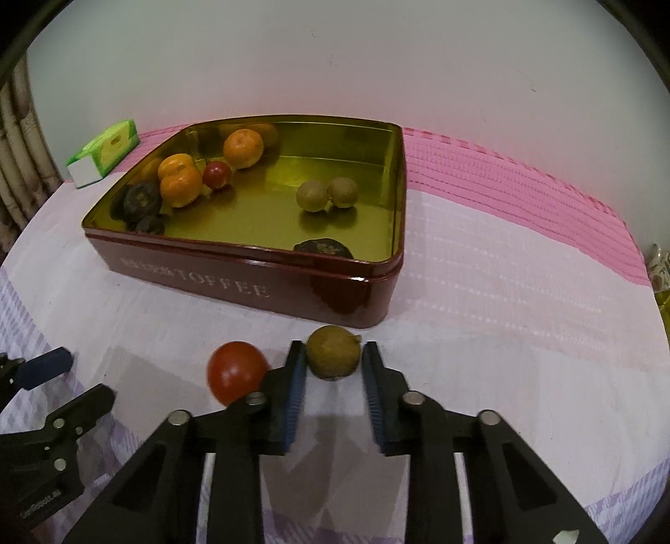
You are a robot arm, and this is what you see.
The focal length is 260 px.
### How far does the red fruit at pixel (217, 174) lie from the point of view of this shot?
~20.0 centimeters

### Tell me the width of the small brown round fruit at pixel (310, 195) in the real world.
~2.3 centimeters

